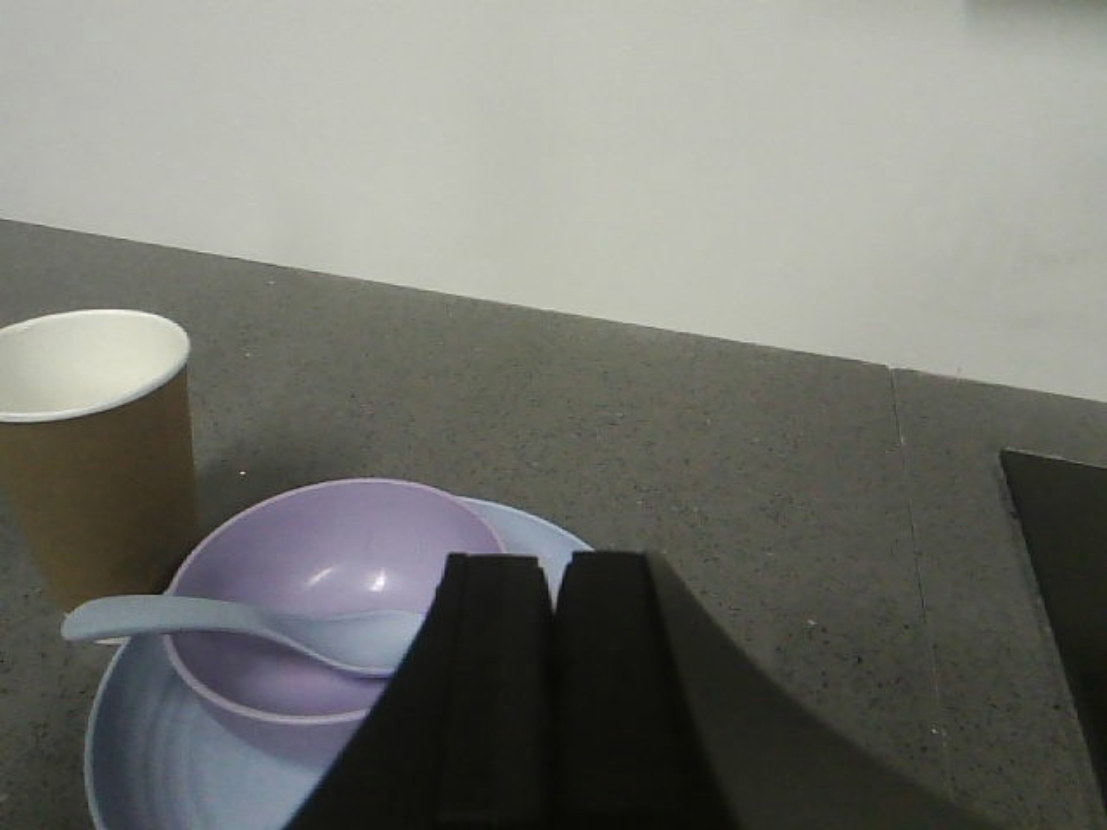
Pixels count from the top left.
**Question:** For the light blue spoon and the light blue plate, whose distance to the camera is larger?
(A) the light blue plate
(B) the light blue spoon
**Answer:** (B)

